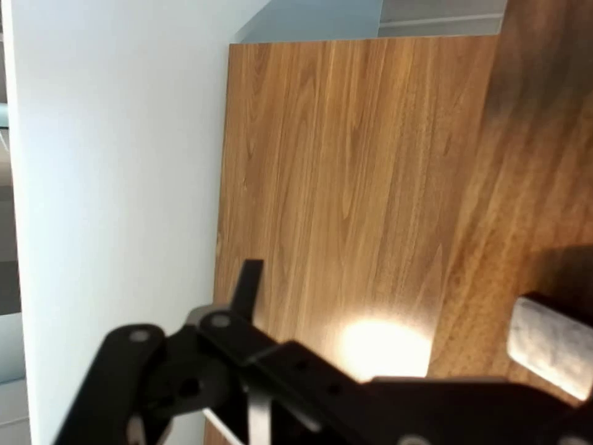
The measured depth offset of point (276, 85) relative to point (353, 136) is 0.132 m.
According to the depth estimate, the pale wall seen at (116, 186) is 0.758 m from the camera.
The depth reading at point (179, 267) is 0.853 m.
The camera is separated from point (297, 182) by 0.635 m.
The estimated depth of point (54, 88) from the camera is 0.674 m.
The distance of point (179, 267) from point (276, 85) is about 0.392 m.
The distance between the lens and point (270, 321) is 0.725 m.
